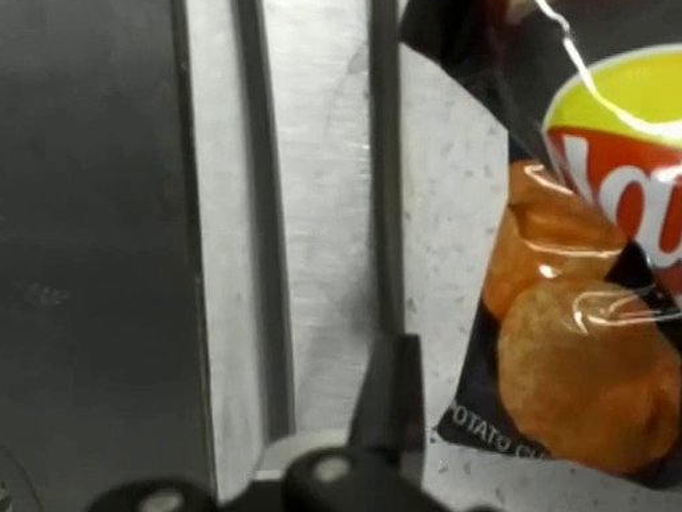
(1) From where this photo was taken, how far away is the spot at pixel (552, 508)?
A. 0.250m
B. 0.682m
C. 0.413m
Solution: A. 0.250m
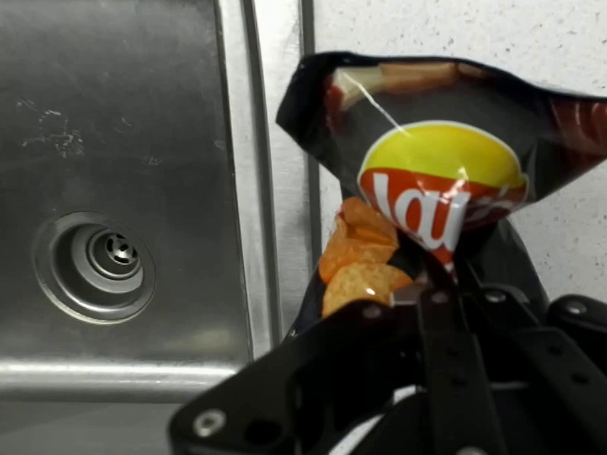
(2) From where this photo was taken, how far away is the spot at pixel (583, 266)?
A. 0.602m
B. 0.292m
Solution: B. 0.292m
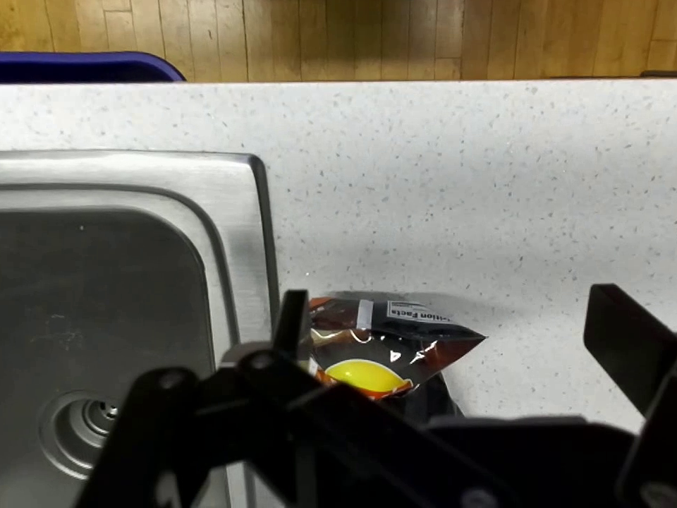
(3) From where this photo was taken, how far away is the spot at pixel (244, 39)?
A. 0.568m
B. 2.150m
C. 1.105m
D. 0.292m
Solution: C. 1.105m
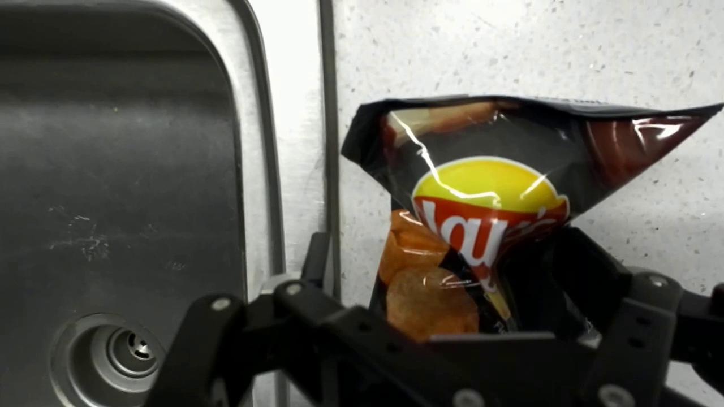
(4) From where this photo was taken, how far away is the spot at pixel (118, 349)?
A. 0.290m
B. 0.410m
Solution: B. 0.410m
